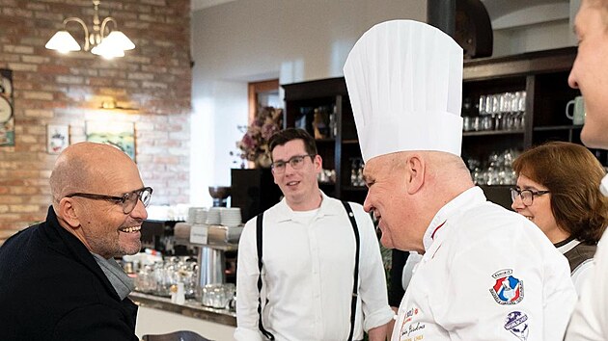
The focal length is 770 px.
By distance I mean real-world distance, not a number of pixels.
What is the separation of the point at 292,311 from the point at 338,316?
0.61ft

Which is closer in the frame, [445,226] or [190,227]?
[445,226]

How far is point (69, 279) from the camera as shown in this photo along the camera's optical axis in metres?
1.77

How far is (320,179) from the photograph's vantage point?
23.3 ft

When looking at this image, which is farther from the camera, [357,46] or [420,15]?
[420,15]

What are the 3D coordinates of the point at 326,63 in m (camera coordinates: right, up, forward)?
(0.22, 1.04, 7.50)

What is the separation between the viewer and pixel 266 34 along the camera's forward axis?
8320 millimetres

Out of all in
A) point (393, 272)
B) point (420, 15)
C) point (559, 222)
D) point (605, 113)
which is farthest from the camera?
point (420, 15)

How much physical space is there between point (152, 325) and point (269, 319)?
1.48 m

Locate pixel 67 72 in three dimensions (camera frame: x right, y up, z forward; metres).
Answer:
(-2.57, 1.06, 8.40)

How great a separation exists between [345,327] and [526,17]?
384 centimetres

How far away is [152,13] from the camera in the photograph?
9000 millimetres

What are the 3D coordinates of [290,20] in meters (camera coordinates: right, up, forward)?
(-0.14, 1.55, 8.02)

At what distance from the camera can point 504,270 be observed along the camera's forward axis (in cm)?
130

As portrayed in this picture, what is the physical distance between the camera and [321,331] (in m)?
3.01

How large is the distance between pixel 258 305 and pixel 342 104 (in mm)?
3875

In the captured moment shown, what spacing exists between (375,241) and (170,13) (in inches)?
260

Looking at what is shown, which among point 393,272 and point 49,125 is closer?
point 393,272

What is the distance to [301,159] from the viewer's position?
10.5 ft

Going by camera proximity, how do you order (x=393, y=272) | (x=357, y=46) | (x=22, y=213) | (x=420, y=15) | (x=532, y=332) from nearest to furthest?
(x=532, y=332), (x=357, y=46), (x=393, y=272), (x=420, y=15), (x=22, y=213)

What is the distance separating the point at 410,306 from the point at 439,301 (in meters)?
0.09

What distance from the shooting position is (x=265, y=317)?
3.10 meters

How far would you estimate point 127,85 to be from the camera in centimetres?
882
